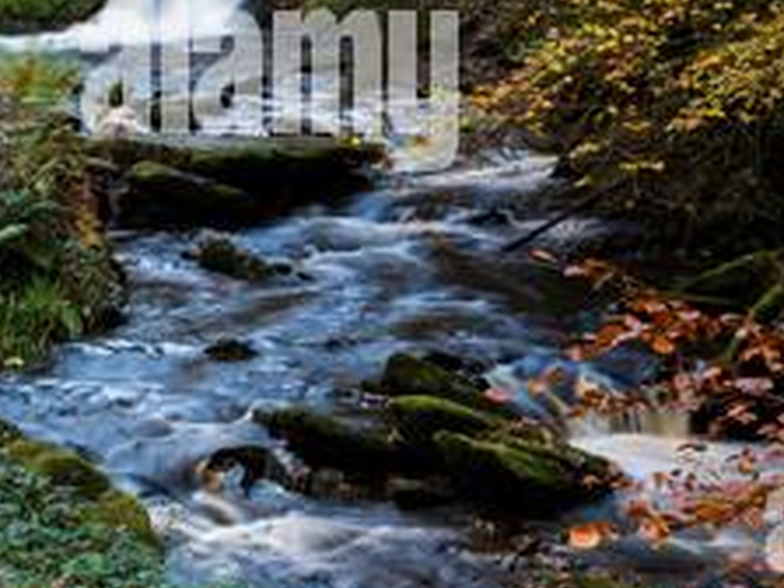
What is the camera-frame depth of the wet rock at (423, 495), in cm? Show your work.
Edge pixels: (387, 494), (450, 496)
Physical size across the view: about 30.1 cm
Apparent size = sqrt((450 - 387)^2 + (496 - 494)^2) = 63 px
Focal length: about 1450 px
Distance from the camera = focal length * physical size / apparent size = 1450 * 30.1 / 63 = 692.8 cm
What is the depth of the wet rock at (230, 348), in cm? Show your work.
Edge pixels: (204, 351), (256, 351)
Physical size across the view: about 31.9 cm
Apparent size = 256 - 204 = 52 px
Distance from the camera = focal length * physical size / apparent size = 1450 * 31.9 / 52 = 889.5 cm
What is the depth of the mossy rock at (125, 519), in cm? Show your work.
Edge pixels: (95, 501), (161, 538)
Physical size across the view: about 32.0 cm
Apparent size = sqrt((161 - 95)^2 + (538 - 501)^2) = 76 px
Distance from the camera = focal length * physical size / apparent size = 1450 * 32.0 / 76 = 610.5 cm
